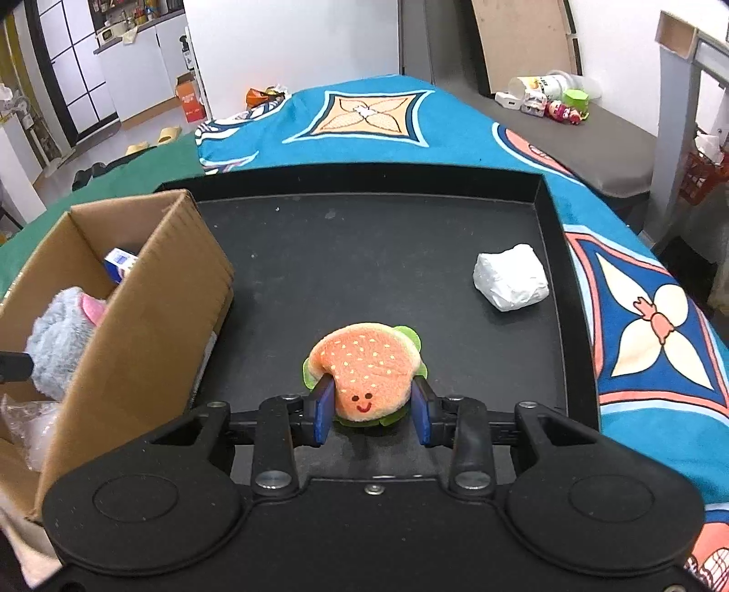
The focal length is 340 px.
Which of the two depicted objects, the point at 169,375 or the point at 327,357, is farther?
the point at 169,375

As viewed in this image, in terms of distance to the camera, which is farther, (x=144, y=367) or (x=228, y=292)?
(x=228, y=292)

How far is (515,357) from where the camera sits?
0.666 feet

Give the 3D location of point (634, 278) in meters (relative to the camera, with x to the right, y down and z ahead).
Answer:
(0.222, -0.017, 0.228)

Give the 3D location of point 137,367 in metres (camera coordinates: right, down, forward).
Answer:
(-0.117, 0.034, 0.136)

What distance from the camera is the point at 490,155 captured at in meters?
0.35

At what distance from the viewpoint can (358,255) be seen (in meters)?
0.26

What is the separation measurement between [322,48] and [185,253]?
4.898 feet

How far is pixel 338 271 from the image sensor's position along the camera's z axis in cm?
25.6

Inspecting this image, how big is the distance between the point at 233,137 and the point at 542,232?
43.4cm

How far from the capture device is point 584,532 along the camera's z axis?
1.44 inches

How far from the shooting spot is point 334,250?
27.0 cm

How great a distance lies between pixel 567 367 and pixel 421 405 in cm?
14.0

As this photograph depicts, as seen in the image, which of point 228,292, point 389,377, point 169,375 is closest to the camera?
point 389,377

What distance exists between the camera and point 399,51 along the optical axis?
52.11 inches

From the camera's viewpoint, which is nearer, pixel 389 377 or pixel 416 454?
pixel 389 377

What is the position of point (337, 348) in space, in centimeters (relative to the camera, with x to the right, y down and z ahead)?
(-1.5, 2.0, 13.9)

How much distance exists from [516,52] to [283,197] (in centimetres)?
62.3

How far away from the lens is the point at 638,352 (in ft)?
0.64

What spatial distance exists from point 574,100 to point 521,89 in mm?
115

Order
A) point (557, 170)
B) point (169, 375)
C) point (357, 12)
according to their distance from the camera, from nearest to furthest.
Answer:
point (169, 375), point (557, 170), point (357, 12)

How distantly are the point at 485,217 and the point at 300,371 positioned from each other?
0.20m

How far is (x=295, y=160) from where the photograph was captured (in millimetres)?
376
